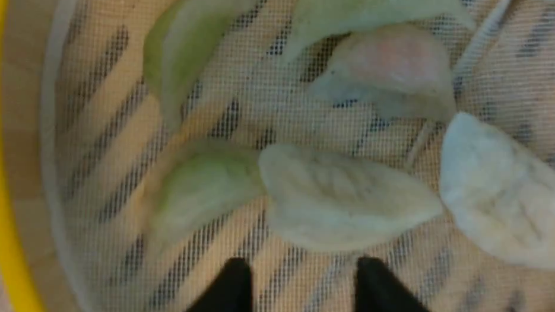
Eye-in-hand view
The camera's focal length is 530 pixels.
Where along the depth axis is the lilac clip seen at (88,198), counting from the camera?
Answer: not found
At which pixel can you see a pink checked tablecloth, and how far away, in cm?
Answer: pink checked tablecloth not found
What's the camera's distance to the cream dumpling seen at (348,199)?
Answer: 15 centimeters
